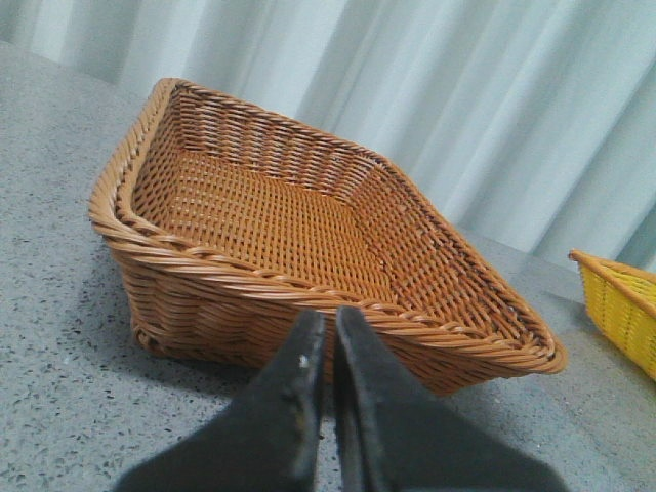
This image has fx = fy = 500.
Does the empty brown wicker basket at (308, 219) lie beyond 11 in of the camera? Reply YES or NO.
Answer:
YES
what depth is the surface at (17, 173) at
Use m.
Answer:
In camera coordinates, the surface at (17, 173) has a depth of 0.317 m.
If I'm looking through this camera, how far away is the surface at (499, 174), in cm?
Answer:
The range from the camera to the surface at (499, 174) is 73.3 cm.
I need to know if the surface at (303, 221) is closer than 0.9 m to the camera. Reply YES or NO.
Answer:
YES
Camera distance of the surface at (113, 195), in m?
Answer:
From the lens, the surface at (113, 195) is about 0.200 m away.
